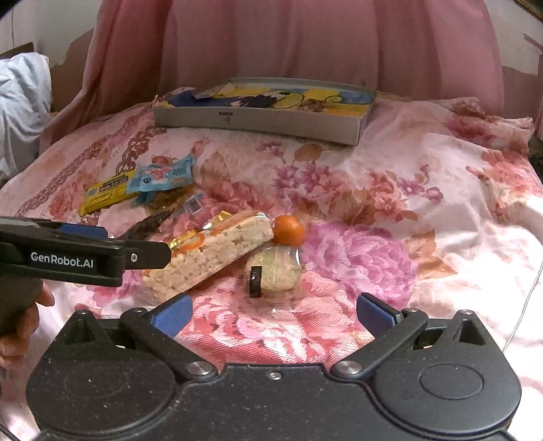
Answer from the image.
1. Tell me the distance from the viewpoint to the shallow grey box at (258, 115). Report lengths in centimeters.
30.3 centimeters
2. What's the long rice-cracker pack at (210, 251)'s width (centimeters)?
3.8 centimeters
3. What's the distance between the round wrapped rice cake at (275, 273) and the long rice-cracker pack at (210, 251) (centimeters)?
5.7 centimeters
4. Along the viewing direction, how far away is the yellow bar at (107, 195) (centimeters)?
30.1 centimeters
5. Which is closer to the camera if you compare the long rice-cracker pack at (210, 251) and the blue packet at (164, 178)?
the long rice-cracker pack
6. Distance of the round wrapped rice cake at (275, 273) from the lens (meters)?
0.208 meters
